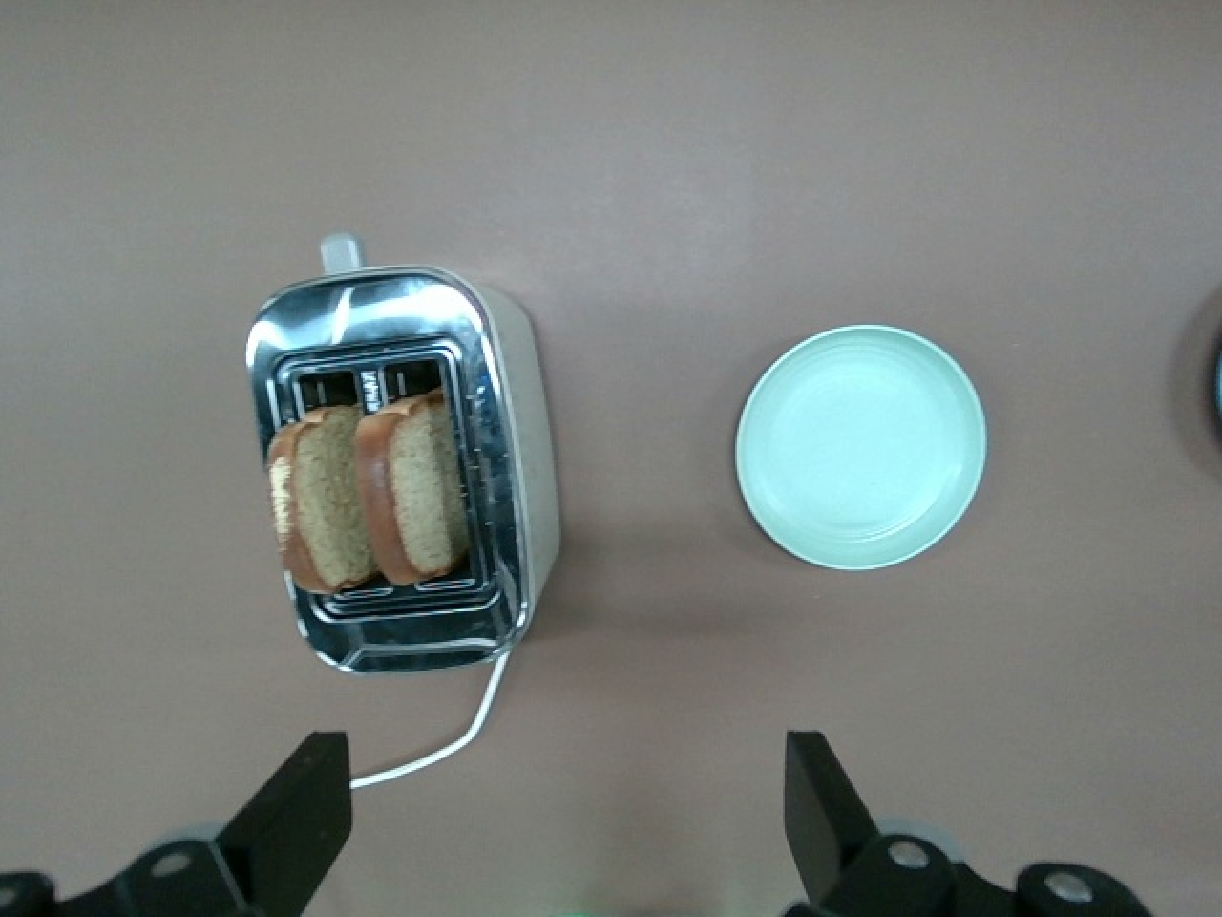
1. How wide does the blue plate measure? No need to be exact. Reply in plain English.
Probably around 0.20 metres.
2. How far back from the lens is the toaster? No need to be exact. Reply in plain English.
It's roughly 0.43 metres from the lens.
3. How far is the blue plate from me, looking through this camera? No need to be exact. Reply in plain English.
Estimated at 0.61 metres.
